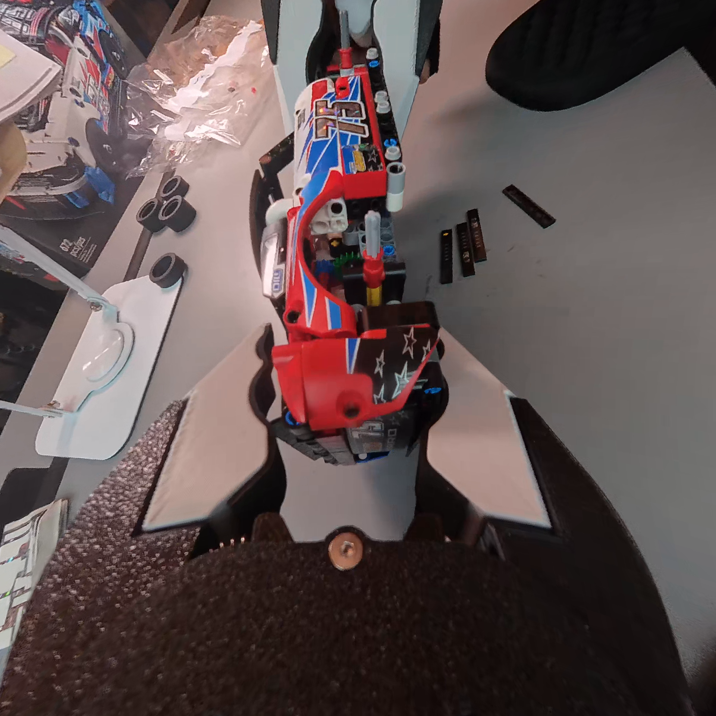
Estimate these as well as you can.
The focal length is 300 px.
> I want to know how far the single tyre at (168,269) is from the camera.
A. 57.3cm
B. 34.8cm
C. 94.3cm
B
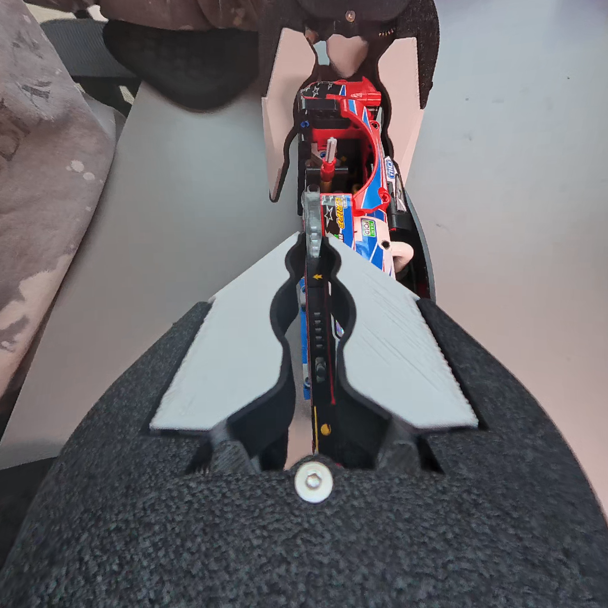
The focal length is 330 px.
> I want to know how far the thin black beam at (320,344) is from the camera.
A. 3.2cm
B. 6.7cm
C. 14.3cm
C
